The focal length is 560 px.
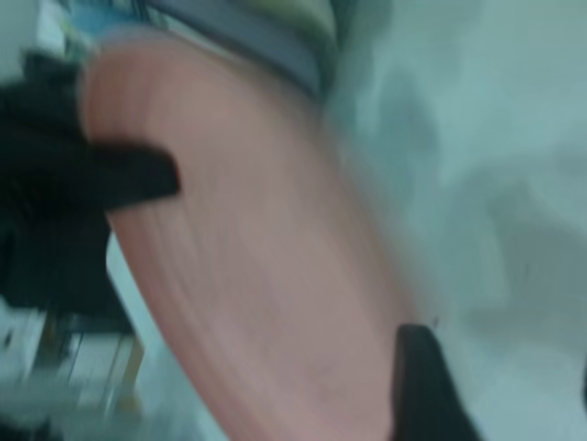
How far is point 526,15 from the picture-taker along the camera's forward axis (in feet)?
1.026

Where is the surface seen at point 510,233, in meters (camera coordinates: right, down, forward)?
(0.120, 0.005, 0.305)

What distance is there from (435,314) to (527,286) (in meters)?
0.063

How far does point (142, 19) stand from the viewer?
36.0cm

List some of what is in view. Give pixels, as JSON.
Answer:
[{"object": "plate", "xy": [265, 277]}]

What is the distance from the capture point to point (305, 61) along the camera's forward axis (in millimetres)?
410

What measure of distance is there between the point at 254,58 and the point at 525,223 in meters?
0.209

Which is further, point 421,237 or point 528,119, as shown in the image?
point 421,237

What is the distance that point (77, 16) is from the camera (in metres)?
0.348

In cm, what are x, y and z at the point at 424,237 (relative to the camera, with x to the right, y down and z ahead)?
(8.6, 0.8, 35.4)

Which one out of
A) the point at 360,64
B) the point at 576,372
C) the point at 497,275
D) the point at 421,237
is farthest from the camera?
the point at 360,64

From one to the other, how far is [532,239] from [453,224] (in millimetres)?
52

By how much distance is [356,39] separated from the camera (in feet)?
1.455

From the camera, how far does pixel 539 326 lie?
0.284 m

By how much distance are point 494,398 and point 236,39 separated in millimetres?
268

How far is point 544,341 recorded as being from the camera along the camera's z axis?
0.281m

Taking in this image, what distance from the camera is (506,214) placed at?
30.8cm
